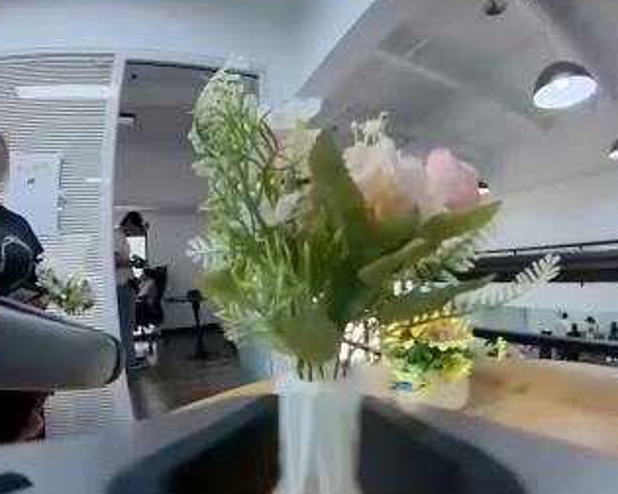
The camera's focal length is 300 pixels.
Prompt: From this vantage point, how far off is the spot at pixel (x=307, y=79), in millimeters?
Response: ~1686 mm

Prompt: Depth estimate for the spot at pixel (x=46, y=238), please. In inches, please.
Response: ~49.6 in

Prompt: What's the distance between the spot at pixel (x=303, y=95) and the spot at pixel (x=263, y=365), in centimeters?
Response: ~181.9 cm

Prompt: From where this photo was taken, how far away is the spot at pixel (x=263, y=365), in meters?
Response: ~1.881 m

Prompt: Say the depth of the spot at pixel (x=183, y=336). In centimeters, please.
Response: ~406.5 cm

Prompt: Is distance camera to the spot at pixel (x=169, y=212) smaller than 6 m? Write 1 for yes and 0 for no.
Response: 1

